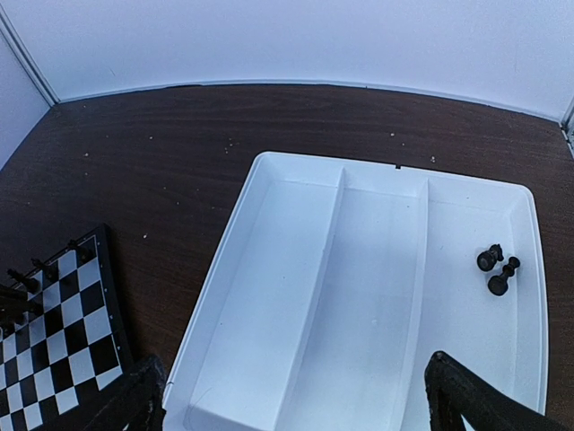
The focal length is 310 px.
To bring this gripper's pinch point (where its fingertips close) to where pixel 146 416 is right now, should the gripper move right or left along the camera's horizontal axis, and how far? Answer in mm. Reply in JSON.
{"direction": "left", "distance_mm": 49}

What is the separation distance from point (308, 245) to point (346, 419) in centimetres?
15.3

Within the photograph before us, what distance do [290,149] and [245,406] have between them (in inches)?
10.73

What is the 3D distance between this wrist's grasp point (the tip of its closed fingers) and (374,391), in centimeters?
14.4

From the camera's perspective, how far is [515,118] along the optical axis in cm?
33.8

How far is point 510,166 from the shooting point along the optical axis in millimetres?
293

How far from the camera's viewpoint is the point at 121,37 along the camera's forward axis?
0.452 m

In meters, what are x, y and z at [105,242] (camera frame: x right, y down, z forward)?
(-0.209, 0.033, 0.297)

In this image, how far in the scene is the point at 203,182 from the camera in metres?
0.344

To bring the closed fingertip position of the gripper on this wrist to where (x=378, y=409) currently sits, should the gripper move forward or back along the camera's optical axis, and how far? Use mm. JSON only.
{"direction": "forward", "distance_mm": 95}

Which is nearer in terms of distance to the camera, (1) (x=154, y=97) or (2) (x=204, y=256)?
(2) (x=204, y=256)

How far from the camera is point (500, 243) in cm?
24.2

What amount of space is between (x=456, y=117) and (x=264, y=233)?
29.1 cm

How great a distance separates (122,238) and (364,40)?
1.345ft

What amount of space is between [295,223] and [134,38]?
0.476 meters

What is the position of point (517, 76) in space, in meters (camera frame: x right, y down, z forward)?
(0.331, -0.200, 0.329)

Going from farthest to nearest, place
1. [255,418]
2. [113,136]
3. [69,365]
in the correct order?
1. [113,136]
2. [69,365]
3. [255,418]

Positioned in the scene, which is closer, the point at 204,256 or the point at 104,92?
the point at 204,256

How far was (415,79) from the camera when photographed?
39.9cm

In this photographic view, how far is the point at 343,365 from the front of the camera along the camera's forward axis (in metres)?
0.211

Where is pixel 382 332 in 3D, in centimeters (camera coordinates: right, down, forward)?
(7.2, 9.4, 22.1)

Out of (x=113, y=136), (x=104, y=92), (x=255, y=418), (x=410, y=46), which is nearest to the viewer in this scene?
(x=255, y=418)

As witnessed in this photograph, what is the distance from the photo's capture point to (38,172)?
17.33 inches

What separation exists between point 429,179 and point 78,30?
27.49 inches

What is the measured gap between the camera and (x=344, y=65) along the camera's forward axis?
0.419 m

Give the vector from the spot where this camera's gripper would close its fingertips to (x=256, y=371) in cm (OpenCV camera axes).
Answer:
(-2.9, 7.1, 12.6)

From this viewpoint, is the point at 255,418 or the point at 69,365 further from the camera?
the point at 69,365
